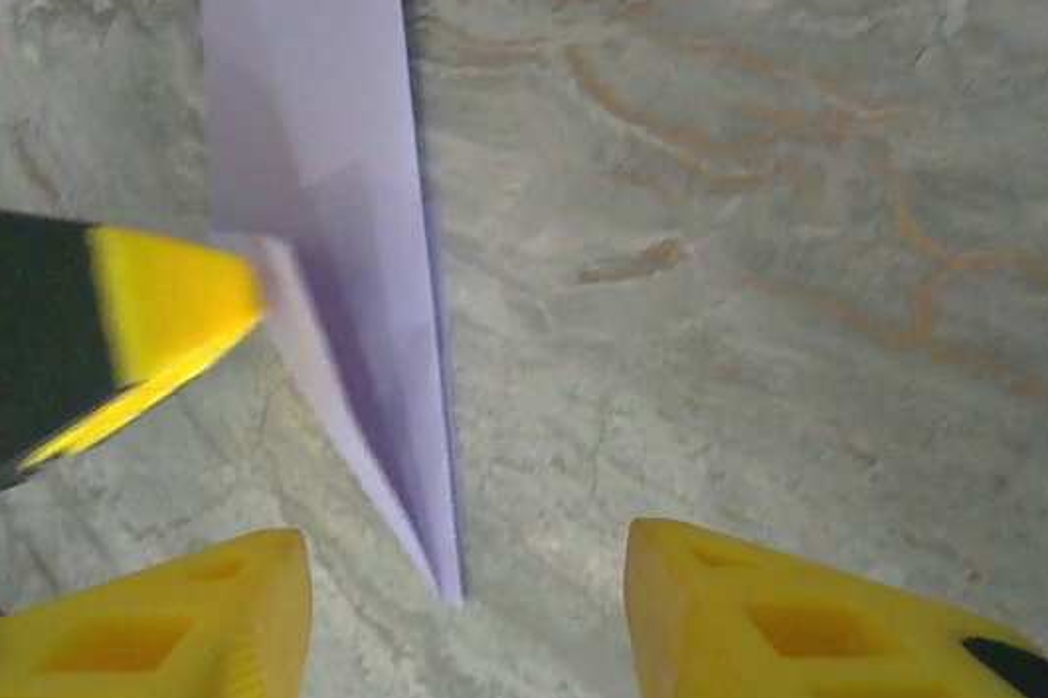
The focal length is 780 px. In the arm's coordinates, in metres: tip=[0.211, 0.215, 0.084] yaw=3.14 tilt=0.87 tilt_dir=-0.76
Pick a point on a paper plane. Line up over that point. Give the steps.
Paper plane: pixel (329, 171)
Going straight down, the gripper lands at: (706, 483)
Offset right in the picture ≈ -0.103 m
Offset up in the picture ≈ 0.078 m
Picture right, in the arm's axes = (cos(yaw), sin(yaw)) = (cos(3.14), sin(3.14)) = (-1.000, 0.002)
Picture up, in the arm's axes = (-sin(yaw), cos(yaw)) = (-0.002, -1.000)
Move = offset right × picture right + offset up × picture up = -0.103 × (-1.000, 0.002) + 0.078 × (-0.002, -1.000) = (0.103, -0.078) m
Goal = tip + move = (0.211, 0.215) + (0.103, -0.078) = (0.314, 0.137) m
Distance to move = √(0.103² + (-0.078)²) = 0.129 m
Lined up already (within 0.02 m)? 0.129 ≥ 0.02, so no
